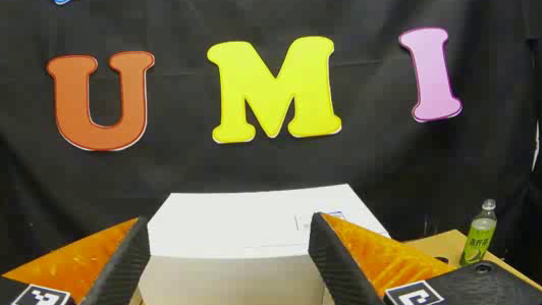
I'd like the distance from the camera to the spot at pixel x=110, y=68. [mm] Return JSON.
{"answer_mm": 722}
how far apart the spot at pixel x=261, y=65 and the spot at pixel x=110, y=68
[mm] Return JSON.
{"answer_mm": 387}
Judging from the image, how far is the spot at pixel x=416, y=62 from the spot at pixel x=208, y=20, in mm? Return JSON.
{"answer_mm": 570}
